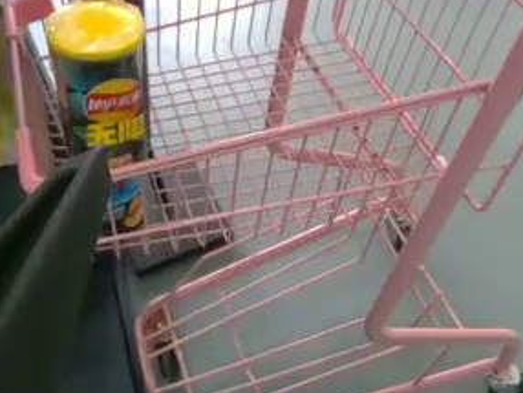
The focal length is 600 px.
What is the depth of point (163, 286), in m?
1.216
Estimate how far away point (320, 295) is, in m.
1.204
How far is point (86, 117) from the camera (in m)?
0.456
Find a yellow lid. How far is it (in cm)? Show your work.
Position in the image: (96, 28)
Opposite edges: (48, 29), (143, 29)
Size in the image = 143 - 48 = 95 px
Actual size ≈ 6.6 cm
Depth = focal length · actual size / size in the image = 600 · 6.6 / 95 = 41.7 cm
